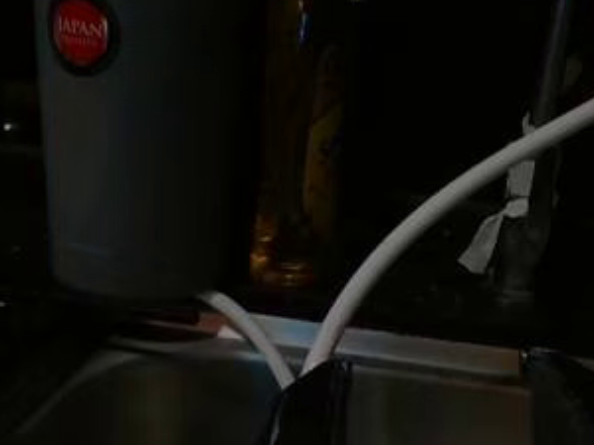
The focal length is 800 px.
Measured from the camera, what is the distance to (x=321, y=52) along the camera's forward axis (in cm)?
49.7

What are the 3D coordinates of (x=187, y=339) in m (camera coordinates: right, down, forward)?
(-0.068, 0.074, 0.515)

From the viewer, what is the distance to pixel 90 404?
1.526ft

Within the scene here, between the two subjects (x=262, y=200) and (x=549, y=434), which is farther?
(x=262, y=200)

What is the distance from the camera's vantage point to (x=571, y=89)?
0.52m

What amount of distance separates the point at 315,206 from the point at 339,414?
0.44 m

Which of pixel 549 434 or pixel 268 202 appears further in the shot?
pixel 268 202

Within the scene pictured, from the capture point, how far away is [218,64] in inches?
18.78

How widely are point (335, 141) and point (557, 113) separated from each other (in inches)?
5.61

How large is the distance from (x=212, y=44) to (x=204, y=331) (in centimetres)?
17.7

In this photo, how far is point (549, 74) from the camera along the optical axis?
49.2 centimetres

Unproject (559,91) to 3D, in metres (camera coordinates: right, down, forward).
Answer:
(0.166, -0.083, 0.499)

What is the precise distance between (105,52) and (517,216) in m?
0.26

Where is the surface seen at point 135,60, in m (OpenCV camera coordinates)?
(-0.087, -0.089, 0.456)

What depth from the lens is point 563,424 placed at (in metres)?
0.09

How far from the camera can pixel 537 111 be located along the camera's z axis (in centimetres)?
50.1

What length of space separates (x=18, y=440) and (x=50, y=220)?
0.501ft

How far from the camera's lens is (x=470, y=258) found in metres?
0.51

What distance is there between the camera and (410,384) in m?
0.49

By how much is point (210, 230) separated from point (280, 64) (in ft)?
0.36

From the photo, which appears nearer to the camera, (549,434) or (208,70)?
(549,434)
